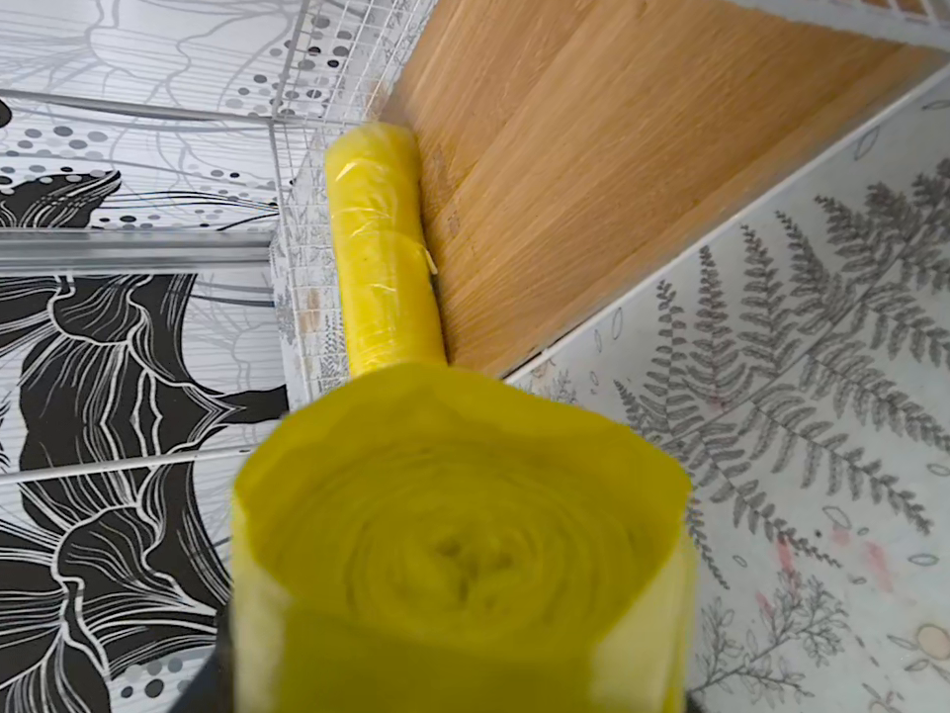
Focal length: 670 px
Q: Suppose you drive the end effector forward by 0.4 m. Would you still come up short of the yellow roll seen at x=390, y=313? Answer yes or no.
A: No
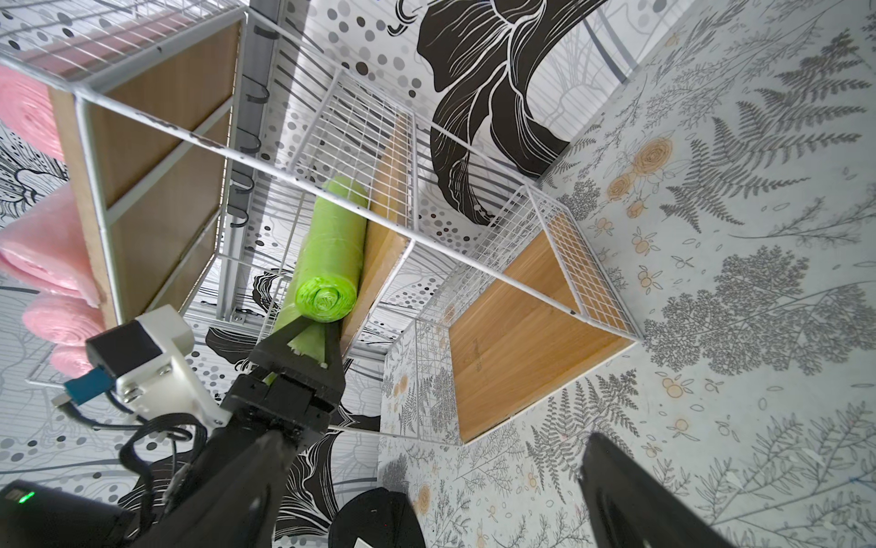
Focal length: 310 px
Q: Suppose you drive the end effector forward by 0.3 m. Would you still come up short of the green floor roll seen at x=330, y=257? Answer yes or no.
A: No
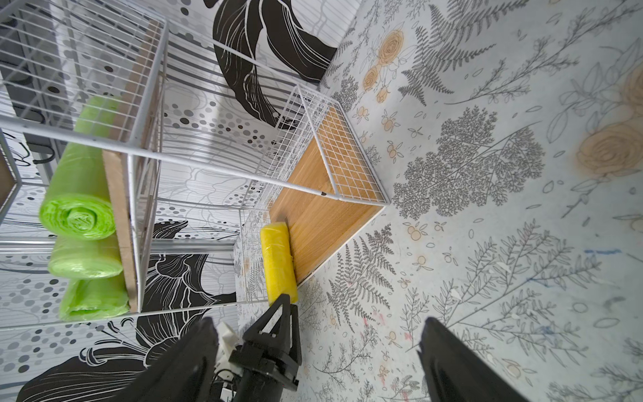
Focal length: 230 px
Q: Suppose you drive the end effector forward by 0.15 m. Would you still come up short of the plain yellow roll seen at x=275, y=243? Answer yes or no.
A: Yes
